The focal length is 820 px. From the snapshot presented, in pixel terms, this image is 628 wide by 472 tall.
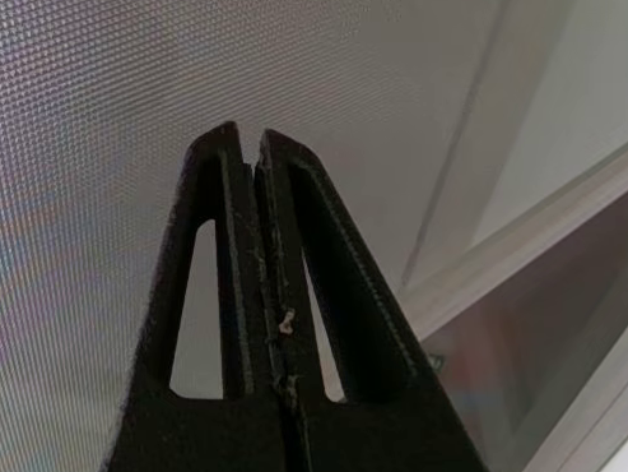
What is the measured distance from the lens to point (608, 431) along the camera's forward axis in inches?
32.86

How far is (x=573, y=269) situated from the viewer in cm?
64.3

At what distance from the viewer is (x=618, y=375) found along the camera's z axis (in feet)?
2.48

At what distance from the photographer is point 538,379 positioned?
766mm

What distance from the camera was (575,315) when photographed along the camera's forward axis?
0.69 m

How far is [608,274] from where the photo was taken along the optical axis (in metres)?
0.65
